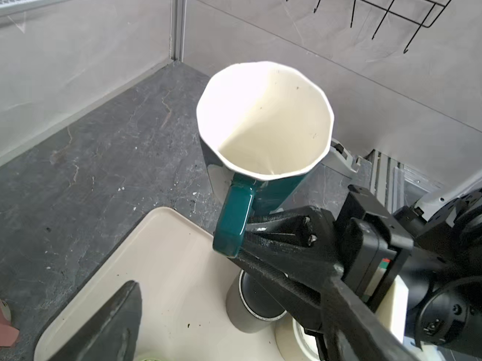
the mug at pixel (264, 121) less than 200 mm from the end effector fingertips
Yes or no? yes
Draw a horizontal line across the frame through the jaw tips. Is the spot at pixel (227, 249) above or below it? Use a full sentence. The spot at pixel (227, 249) appears above the jaw tips in the frame.
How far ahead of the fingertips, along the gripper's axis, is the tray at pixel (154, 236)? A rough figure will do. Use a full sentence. The axial distance from the jaws to the tray at pixel (154, 236) is 0.29 m.
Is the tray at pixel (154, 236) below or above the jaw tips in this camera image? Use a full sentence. The tray at pixel (154, 236) appears above the jaw tips in the camera image.
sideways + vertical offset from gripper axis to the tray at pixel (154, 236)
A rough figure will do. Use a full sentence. The sideways and vertical offset from the gripper's axis to the tray at pixel (154, 236) is 0.14 m left and 0.24 m down.
